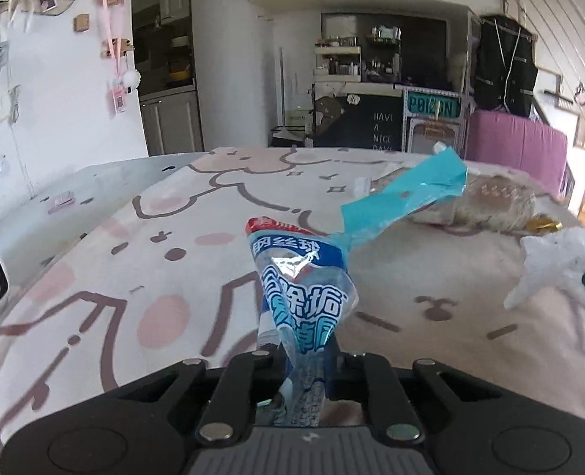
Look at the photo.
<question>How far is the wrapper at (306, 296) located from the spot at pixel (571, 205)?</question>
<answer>~267.1 cm</answer>
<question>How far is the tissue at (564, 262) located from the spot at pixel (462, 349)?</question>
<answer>~10.8 cm</answer>
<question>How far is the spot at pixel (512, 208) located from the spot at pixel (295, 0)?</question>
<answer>~213.9 cm</answer>
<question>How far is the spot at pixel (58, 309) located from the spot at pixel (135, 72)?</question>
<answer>~107.2 cm</answer>
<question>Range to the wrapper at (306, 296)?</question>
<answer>~12.9 cm</answer>
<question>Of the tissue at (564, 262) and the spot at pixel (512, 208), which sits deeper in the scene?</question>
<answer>the spot at pixel (512, 208)</answer>
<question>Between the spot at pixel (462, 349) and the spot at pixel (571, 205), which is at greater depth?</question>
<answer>the spot at pixel (571, 205)</answer>
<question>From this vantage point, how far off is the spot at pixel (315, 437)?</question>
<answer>~5.7 cm</answer>
